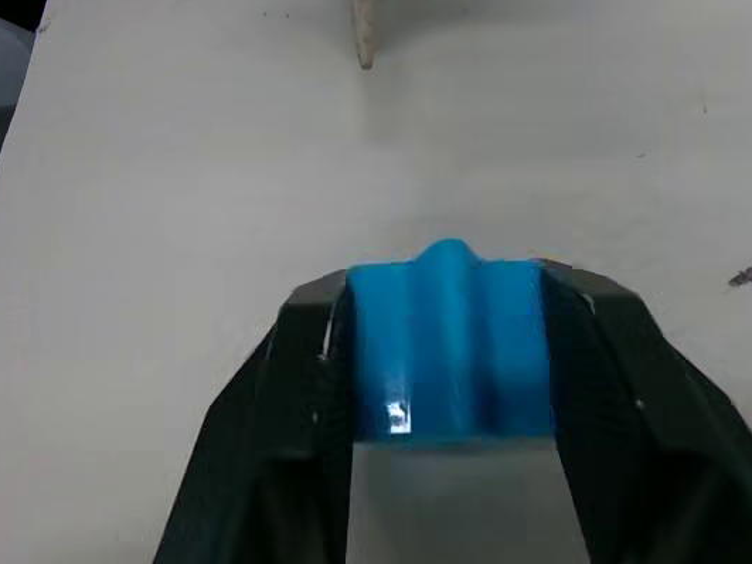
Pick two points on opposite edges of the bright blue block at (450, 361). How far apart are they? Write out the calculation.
Physical span ≈ 3.1 cm
Opposite edges: (443, 241), (455, 444)
Apparent span = √((455 − 443)² + (444 − 241)²) = 203 px
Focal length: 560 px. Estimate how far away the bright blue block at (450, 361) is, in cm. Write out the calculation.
Depth = focal length × physical span / apparent span = 560 × 3.1 / 203 = 8.6 cm
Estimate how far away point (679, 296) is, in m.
0.113
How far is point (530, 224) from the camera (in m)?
0.120
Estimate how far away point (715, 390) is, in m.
0.064
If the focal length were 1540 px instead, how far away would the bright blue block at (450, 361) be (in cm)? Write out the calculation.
Depth = focal length × physical span / apparent span = 1540 × 3.1 / 203 = 23.5 cm
